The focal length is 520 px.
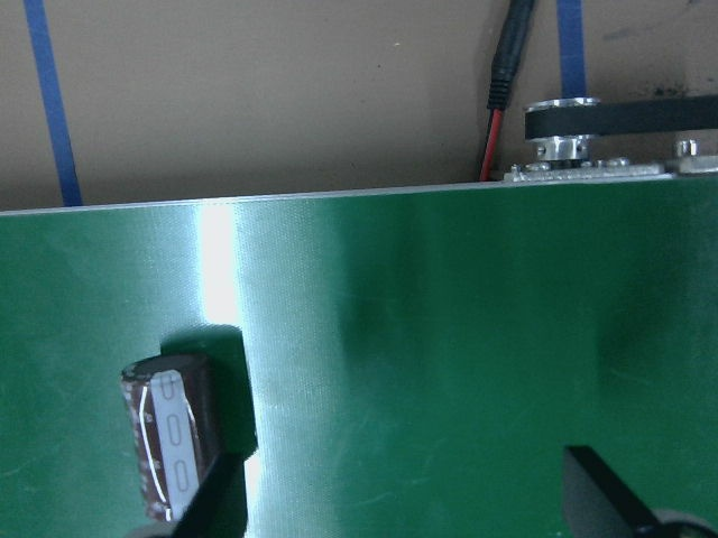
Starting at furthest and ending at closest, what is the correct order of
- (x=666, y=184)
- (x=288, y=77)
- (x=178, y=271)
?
(x=288, y=77) > (x=178, y=271) > (x=666, y=184)

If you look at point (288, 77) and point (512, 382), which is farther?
point (288, 77)

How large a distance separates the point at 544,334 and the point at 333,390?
77 mm

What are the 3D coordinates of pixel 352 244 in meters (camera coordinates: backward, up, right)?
(-0.179, 0.007, -0.005)

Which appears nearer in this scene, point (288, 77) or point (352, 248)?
point (352, 248)

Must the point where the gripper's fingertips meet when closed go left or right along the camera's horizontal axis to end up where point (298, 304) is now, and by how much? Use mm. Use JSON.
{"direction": "left", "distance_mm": 35}

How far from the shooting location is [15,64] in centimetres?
25.0

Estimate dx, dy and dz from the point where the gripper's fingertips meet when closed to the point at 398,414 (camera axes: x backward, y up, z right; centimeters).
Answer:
(-2.9, 0.6, 0.1)

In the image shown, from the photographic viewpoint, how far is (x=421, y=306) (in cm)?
18.0

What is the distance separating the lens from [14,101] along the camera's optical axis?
25.4 cm

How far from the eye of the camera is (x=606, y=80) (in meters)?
0.22

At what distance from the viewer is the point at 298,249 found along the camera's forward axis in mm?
182

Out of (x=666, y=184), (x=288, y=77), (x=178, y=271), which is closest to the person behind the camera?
(x=666, y=184)

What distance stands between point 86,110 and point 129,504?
18.1 cm

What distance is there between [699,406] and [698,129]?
9.2 centimetres

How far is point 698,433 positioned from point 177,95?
25.3 centimetres

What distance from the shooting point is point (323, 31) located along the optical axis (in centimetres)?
23.0

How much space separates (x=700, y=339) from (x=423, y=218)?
0.327 feet

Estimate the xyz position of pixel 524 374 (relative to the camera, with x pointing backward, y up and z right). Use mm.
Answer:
(-180, -38, 55)

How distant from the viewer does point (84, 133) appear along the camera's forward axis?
0.827 ft

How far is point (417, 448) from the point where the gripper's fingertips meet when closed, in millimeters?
32

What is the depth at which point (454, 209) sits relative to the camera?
0.17 meters

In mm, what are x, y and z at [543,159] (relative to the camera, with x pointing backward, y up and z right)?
(-191, 39, 66)

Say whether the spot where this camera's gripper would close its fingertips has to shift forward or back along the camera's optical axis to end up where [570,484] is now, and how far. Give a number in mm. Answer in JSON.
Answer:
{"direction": "back", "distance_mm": 20}

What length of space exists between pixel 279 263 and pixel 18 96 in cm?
17.7

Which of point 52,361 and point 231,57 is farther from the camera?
point 231,57

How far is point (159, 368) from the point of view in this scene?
7.29 inches
